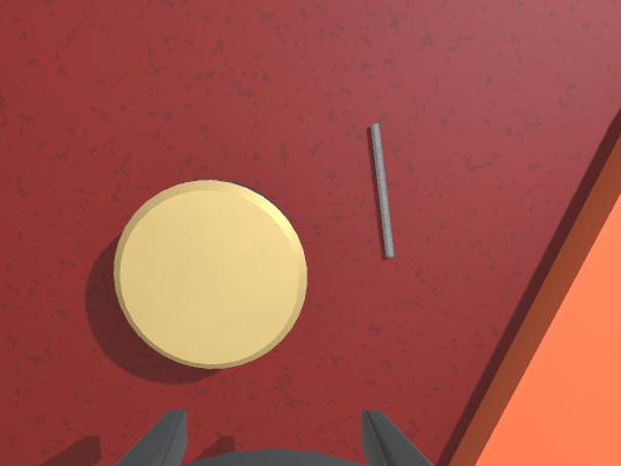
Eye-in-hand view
Operator: need to line the fingers up with the can, which way, left or right?
Robot: Looks like left.
Operator: Would moving the gripper 5.6 centimetres in its pointing direction leave it still before the can?
Robot: no
Operator: Along the tool's pointing axis, how far past the tip is the spot at (98,21)?
Robot: Estimated 7.0 centimetres.
